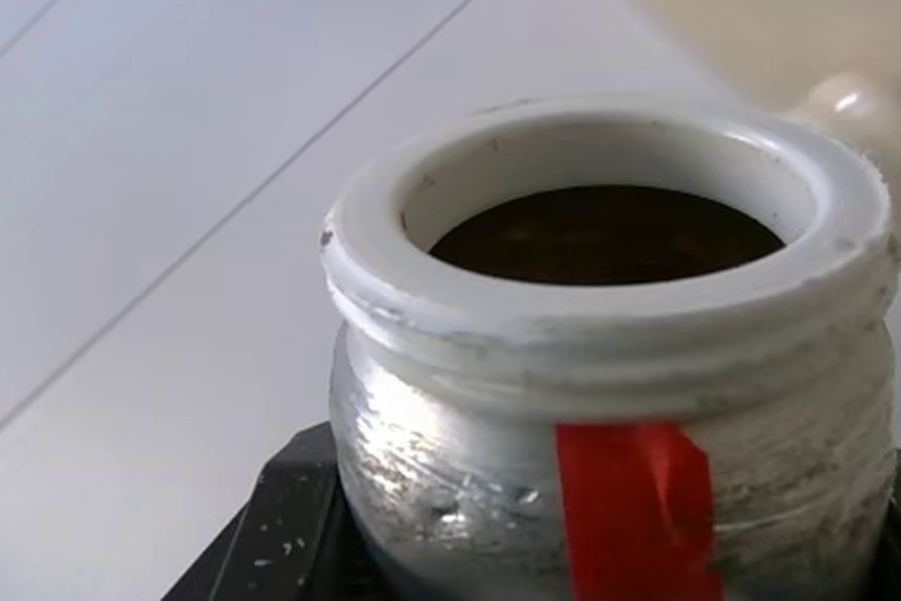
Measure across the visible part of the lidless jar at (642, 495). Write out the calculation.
True span ≈ 4.2 cm
Opposite edges: (347, 495), (888, 495)
Span in pixels = 888 − 347 = 541 px
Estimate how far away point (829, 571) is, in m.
0.06
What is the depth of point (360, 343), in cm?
6.3
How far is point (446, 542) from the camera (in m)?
0.06
